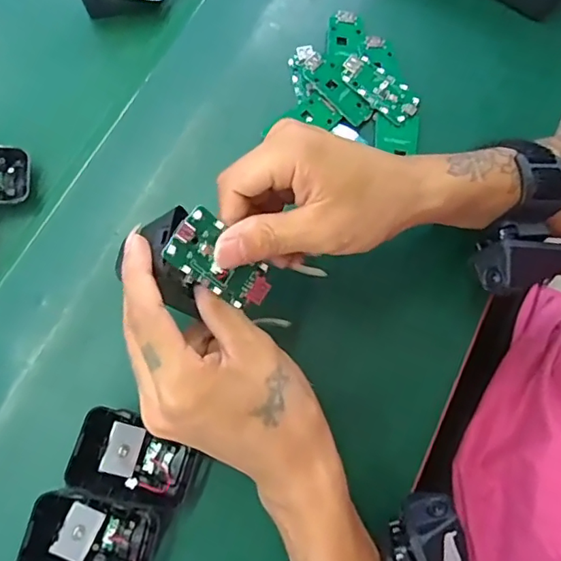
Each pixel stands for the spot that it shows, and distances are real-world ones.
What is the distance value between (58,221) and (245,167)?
175 millimetres

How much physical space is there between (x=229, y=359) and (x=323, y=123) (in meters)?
0.202

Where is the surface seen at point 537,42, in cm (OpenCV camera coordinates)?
(21.2, -19.9, 41.0)

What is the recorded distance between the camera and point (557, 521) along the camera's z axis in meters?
0.389

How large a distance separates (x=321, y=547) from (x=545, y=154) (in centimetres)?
24.8

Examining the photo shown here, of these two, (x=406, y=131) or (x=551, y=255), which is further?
(x=406, y=131)

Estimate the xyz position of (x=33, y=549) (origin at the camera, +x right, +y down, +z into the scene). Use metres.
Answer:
(-0.132, 0.139, 0.286)

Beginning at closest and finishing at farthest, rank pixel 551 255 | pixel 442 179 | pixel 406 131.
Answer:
pixel 442 179 → pixel 551 255 → pixel 406 131

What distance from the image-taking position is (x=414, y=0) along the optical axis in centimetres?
40.8

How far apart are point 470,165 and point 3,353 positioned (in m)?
0.322

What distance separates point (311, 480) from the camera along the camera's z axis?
0.864 feet

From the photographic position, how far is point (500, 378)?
0.458 metres

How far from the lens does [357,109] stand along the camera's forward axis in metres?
0.378

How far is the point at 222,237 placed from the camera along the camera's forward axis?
25.3cm

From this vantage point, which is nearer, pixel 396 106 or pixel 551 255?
pixel 551 255

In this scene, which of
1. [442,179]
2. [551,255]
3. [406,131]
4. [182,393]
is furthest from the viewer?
[406,131]

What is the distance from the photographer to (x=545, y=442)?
40.5 cm

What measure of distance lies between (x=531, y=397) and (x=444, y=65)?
272 mm

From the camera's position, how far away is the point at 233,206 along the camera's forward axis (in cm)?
25.9

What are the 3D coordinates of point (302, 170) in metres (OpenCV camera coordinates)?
(0.010, -0.056, 0.249)

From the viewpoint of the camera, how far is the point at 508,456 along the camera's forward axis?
41.2 cm

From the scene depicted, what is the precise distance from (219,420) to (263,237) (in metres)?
0.088
